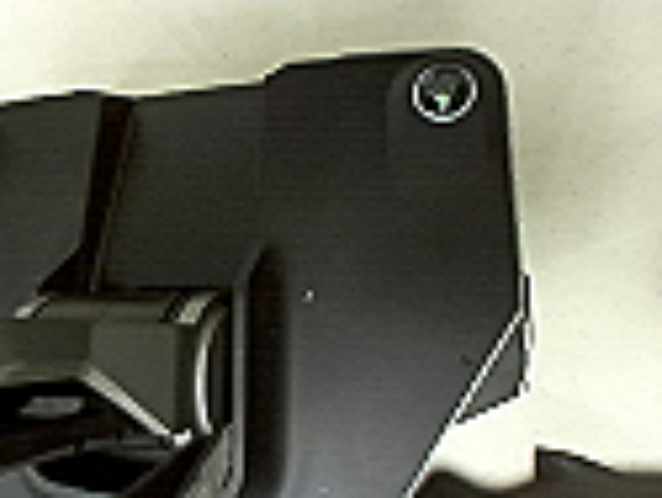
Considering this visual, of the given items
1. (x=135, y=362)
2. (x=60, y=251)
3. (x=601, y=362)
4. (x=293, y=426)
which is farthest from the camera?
(x=601, y=362)

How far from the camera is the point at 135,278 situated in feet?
1.583

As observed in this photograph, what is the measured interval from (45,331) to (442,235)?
0.303 metres

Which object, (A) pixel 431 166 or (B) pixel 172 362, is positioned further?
(A) pixel 431 166

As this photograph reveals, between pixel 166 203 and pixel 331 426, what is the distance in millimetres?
285

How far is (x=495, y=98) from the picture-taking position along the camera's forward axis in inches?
17.04

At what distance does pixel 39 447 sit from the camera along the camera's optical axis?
25.0 centimetres

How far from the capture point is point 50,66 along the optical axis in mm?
861

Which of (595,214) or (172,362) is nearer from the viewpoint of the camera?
(172,362)

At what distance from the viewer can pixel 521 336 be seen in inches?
15.93

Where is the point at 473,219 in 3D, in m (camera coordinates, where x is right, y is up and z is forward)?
(0.121, 0.025, 0.414)

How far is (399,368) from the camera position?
393 mm

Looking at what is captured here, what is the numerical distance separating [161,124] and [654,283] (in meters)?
0.631

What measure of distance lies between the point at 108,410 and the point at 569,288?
0.563 meters

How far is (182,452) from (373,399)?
15.7cm

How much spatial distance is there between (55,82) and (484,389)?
88.5cm

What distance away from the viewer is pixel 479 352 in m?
0.389

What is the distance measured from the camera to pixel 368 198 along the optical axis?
0.429 meters

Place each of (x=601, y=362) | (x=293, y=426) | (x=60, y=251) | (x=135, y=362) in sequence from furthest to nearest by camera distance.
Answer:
(x=601, y=362)
(x=60, y=251)
(x=293, y=426)
(x=135, y=362)

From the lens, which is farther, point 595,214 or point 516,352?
point 595,214

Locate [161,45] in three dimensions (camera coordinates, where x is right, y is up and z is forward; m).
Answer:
(-0.298, 0.360, 0.826)

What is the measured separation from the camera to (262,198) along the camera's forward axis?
17.35 inches

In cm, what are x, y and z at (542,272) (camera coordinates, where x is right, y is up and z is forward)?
(27.7, -3.1, 64.2)
